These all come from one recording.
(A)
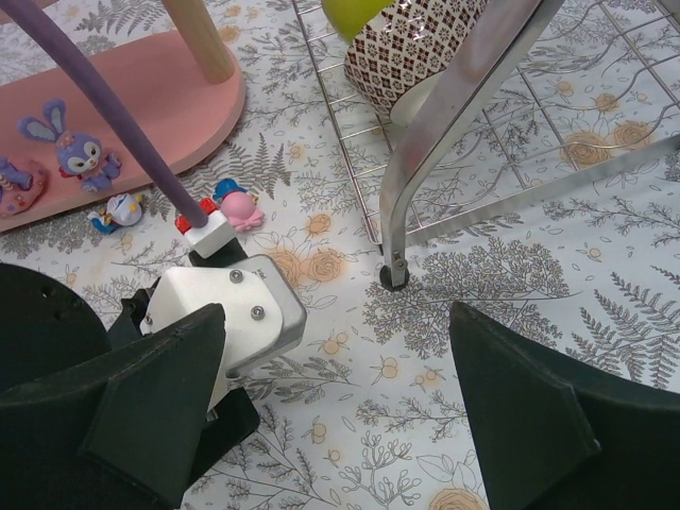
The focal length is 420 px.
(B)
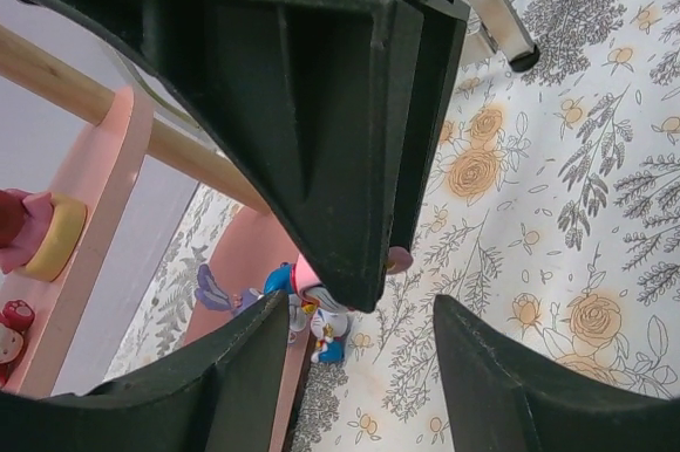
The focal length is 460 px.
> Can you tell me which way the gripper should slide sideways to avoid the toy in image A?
right
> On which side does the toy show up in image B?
left
